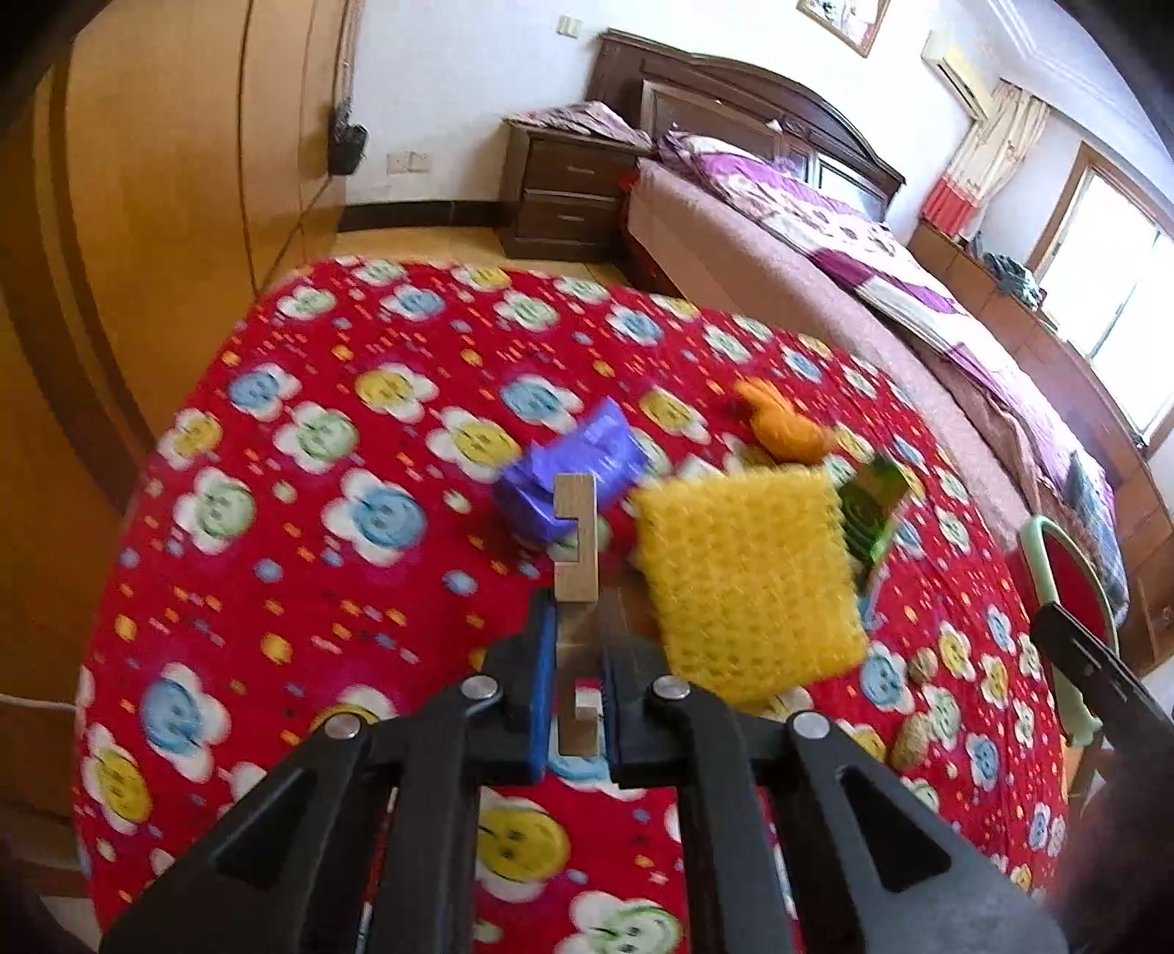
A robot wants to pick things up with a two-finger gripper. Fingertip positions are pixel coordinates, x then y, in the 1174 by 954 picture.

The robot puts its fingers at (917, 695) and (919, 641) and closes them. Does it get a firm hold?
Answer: Yes

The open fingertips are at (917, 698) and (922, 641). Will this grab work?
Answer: Yes

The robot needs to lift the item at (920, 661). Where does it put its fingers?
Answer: [[919, 638], [921, 701]]

